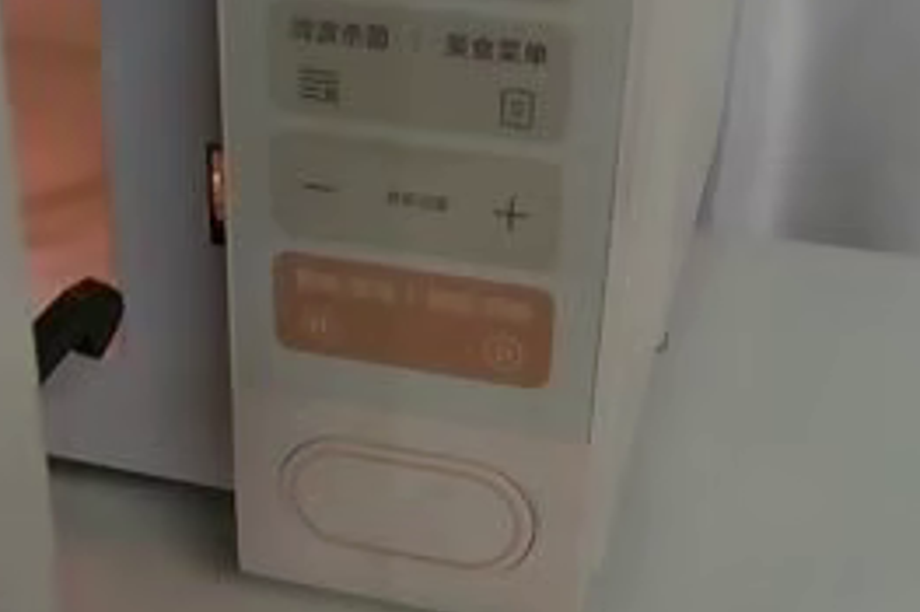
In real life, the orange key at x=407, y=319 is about 5.8 centimetres long.
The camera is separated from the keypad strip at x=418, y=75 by 25.7 centimetres.
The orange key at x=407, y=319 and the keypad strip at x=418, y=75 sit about 5.2 centimetres from each other.
